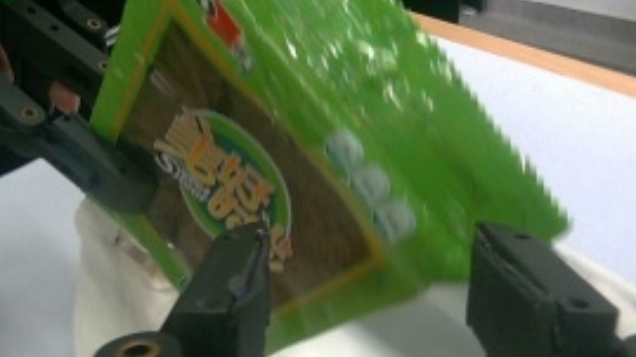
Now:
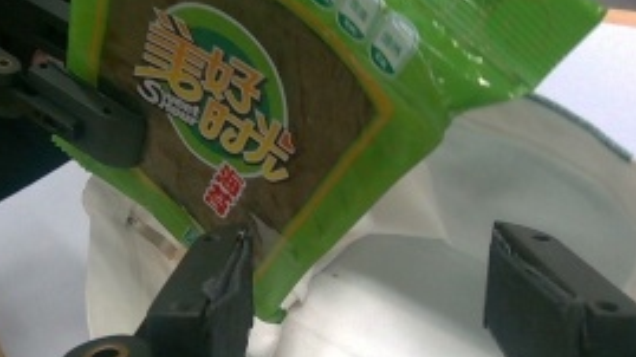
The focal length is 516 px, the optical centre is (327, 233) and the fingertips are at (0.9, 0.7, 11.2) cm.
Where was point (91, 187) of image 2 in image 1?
[83, 208]
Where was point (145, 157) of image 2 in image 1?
[151, 209]
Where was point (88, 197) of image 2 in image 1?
[81, 217]
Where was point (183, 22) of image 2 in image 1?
[207, 125]
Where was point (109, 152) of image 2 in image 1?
[119, 202]
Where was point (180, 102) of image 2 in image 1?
[193, 180]
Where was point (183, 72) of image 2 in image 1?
[200, 160]
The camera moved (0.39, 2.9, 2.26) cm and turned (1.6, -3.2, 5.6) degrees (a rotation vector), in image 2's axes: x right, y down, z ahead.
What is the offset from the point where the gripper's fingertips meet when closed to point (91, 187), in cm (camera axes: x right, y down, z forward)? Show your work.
Match in image 1: (83, 208)
Lens distortion: small
Corrected for the turn = (83, 208) rotated by (-1.6, 3.2, -5.6) degrees = (117, 245)
Parallax in y = 245 − 187 = 58 px
Pixels from centre = 245 − 233 = 12 px
Depth = (focal length × move down − pixels from centre × move ahead) ÷ parallax = (516 × 2.9 − 12 × 2.26) ÷ 58 = (1496.4 − 27.12) ÷ 58 = 1469.28 ÷ 58 = 25.3 cm
Right of the camera = (x − centre x) × depth ÷ focal length = (91 − 327) × 25.3 ÷ 516 = -11.6 cm
Down from the camera = (y − centre y) × depth ÷ focal length = (187 − 233) × 25.3 ÷ 516 = -2.3 cm
Offset = (right, down, depth) − fingertips = (-11.6, -2.3, 25.3) − (0.9, 0.7, 11.2) = (-12.5, -3.0, 14.1) cm
Between the fingers? no
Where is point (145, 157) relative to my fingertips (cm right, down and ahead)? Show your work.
Match in image 1: (151, 209)
Lens distortion: small
Corrected for the turn = (151, 209) rotated by (-1.6, 3.2, -5.6) degrees = (182, 239)
Parallax in y = 239 − 157 = 82 px
Pixels from centre = 239 − 233 = 6 px
Depth = (focal length × move down − pixels from centre × move ahead) ÷ parallax = (516 × 2.9 − 6 × 2.26) ÷ 82 = (1496.4 − 13.56) ÷ 82 = 1482.84 ÷ 82 = 18.1 cm
Right of the camera = (x − centre x) × depth ÷ focal length = (145 − 327) × 18.1 ÷ 516 = -6.4 cm
Down from the camera = (y − centre y) × depth ÷ focal length = (157 − 233) × 18.1 ÷ 516 = -2.7 cm
Offset = (right, down, depth) − fingertips = (-6.4, -2.7, 18.1) − (0.9, 0.7, 11.2) = (-7.3, -3.4, 6.9) cm
Between the fingers? no
